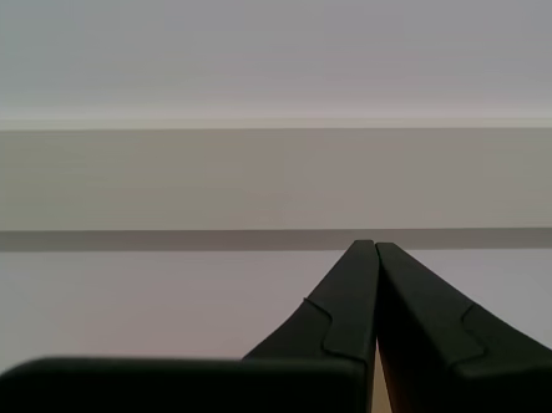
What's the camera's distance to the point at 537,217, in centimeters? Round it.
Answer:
The depth is 44 cm.
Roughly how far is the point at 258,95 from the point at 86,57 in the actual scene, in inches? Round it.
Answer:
Looks like 6 in.
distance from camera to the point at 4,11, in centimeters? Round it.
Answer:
It's about 43 cm away.
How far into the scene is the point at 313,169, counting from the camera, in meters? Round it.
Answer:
It's about 0.44 m away.
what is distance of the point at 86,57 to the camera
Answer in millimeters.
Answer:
I'd say 438 mm.
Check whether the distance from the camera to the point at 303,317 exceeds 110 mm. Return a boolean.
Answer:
false
